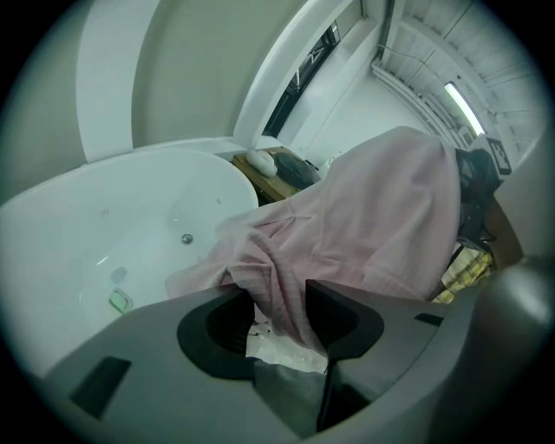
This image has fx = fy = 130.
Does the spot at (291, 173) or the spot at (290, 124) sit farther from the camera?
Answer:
spot at (290, 124)
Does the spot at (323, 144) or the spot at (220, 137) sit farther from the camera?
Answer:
spot at (323, 144)
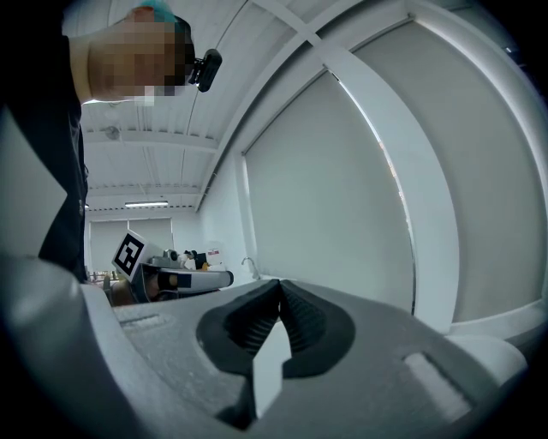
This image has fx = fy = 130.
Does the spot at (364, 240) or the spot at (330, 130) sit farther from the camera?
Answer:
spot at (330, 130)
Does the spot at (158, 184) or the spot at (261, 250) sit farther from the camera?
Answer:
spot at (158, 184)
